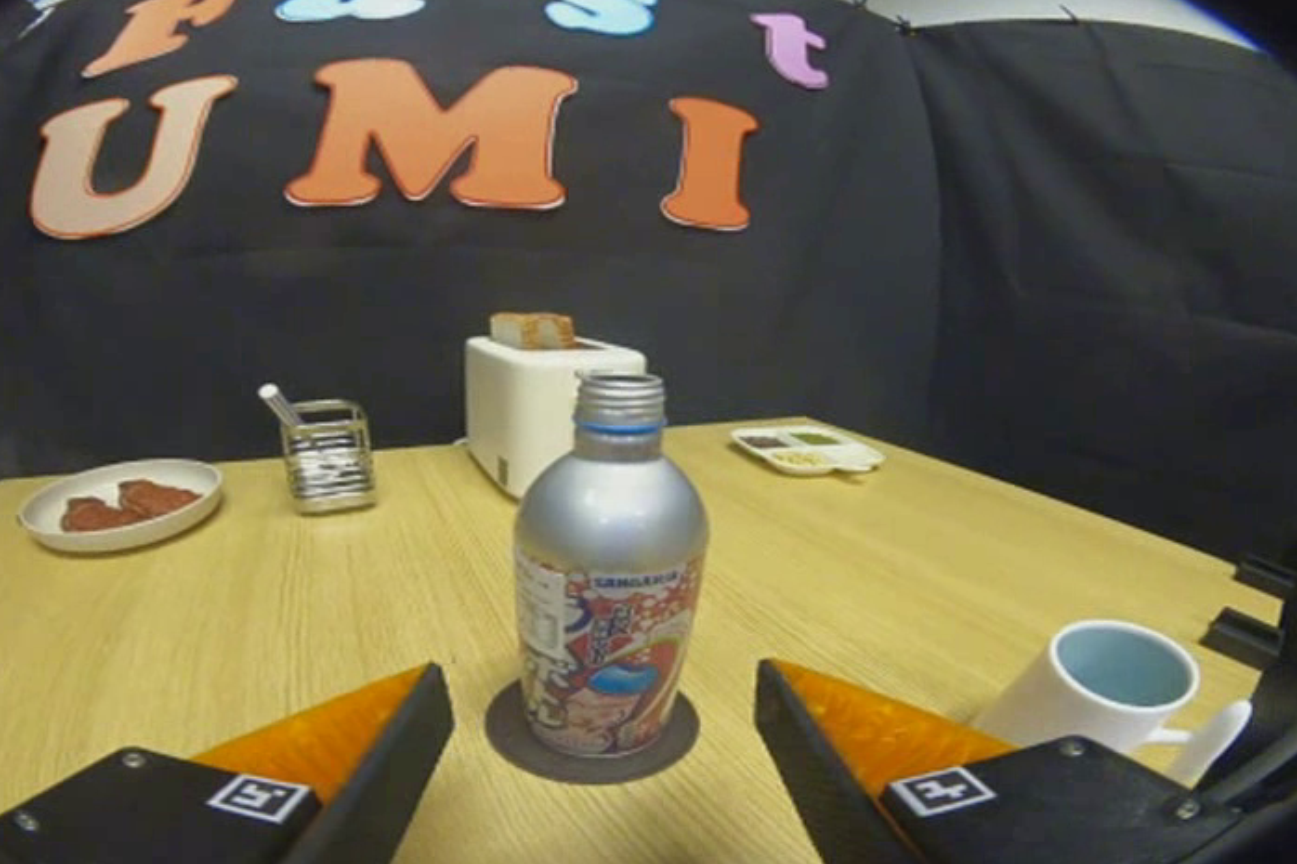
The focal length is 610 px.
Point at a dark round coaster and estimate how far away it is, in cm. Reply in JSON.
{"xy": [589, 772], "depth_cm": 20.0}
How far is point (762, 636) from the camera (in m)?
0.290
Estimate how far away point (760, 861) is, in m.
0.154
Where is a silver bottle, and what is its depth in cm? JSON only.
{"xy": [610, 573], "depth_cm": 17.3}
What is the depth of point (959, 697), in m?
0.229
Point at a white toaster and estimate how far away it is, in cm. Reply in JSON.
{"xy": [534, 402], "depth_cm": 43.7}
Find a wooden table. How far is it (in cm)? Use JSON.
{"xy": [121, 664], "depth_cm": 22.5}
